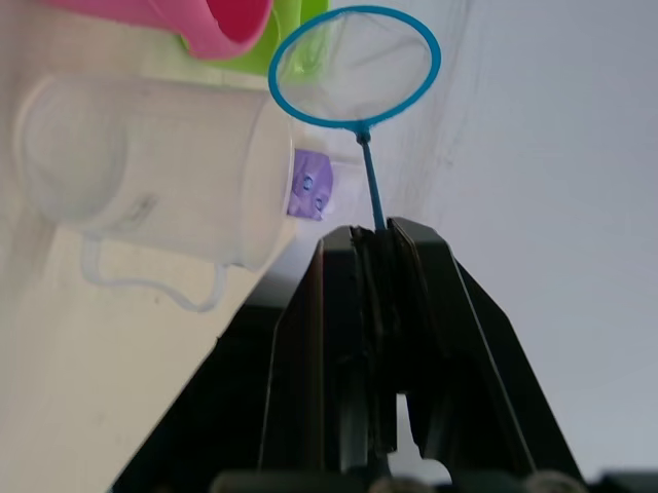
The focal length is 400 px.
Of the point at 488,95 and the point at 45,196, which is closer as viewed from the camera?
the point at 45,196

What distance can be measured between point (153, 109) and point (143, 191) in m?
0.036

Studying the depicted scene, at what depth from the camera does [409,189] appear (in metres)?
0.723

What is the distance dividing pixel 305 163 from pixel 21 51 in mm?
316

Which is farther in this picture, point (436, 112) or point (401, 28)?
point (436, 112)

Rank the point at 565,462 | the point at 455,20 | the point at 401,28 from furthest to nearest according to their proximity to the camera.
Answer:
the point at 455,20
the point at 401,28
the point at 565,462

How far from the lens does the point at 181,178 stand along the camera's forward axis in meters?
0.172

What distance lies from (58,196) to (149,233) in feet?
0.148

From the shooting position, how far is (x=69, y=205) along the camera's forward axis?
0.186 metres

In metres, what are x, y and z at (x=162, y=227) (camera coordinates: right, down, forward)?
(-0.076, -0.007, 0.183)

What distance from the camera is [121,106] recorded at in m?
0.178

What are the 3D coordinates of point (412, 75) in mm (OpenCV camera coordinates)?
(35, -70, 168)

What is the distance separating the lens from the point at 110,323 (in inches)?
10.59

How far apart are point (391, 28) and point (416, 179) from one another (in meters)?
0.552

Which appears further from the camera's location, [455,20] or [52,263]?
[455,20]

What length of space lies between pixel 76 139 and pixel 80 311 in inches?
4.53

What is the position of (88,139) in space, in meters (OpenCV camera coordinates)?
(-0.107, -0.046, 0.178)

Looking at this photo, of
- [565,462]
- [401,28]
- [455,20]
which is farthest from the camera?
[455,20]

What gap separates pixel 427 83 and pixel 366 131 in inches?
1.22

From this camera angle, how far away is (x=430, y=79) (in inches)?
6.42

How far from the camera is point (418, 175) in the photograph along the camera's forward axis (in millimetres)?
706

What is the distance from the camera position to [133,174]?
17.7 centimetres

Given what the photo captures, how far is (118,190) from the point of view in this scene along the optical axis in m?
0.180
